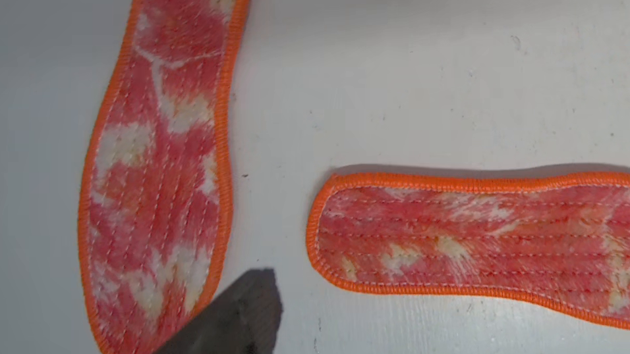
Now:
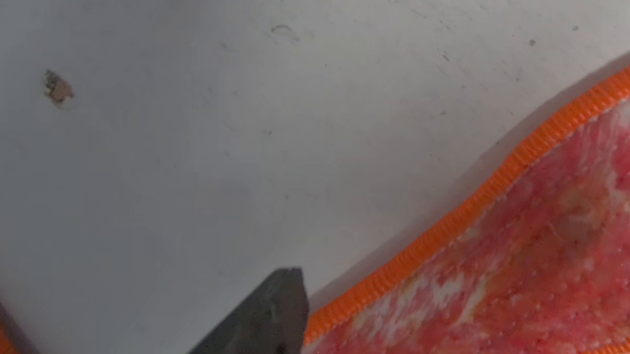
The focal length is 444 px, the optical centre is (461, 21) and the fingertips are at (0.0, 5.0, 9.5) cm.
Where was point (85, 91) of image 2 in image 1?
out of view
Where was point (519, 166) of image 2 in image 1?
[575, 181]
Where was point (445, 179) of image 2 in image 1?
[532, 162]
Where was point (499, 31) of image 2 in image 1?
[602, 118]
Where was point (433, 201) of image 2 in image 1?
[521, 167]
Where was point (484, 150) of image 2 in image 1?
[559, 162]
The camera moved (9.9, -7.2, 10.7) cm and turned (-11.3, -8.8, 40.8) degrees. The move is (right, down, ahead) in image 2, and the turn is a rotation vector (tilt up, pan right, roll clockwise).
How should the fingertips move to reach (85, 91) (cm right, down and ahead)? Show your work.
In image 1: out of view, so can't triangulate
Depth ≈ 14.3 cm
Right of the camera ≈ -12.2 cm
Down from the camera ≈ 2.1 cm
From the fingertips = (right, down, depth) - fingertips = (-12.2, 2.1, 14.3) - (0.0, 5.0, 9.5) = (-12.2, -2.9, 4.8) cm
Would closing now pinch that exact spot? no
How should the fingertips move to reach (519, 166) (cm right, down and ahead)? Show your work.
In image 1: (575, 181)
Lens distortion: small
Without the rotation = (575, 181) rotated by (11.3, 8.8, -40.8) degrees = (693, -37)
Parallax in y = -37 - 166 = -203 px
Pixels from centre = -37 - 21 = -58 px
Depth = (focal length · move down - pixels from centre · move ahead) / parallax = (444 · (-7.2) - (-58) · 10.7) / (-203) = (-3196.8 - (-620.6)) / (-203) = -2576.2 / (-203) = 12.7 cm
Right of the camera ≈ 1.7 cm
Down from the camera ≈ 3.9 cm
From the fingertips = (right, down, depth) - fingertips = (1.7, 3.9, 12.7) - (0.0, 5.0, 9.5) = (1.7, -1.1, 3.2) cm
Would closing now pinch that exact spot? no
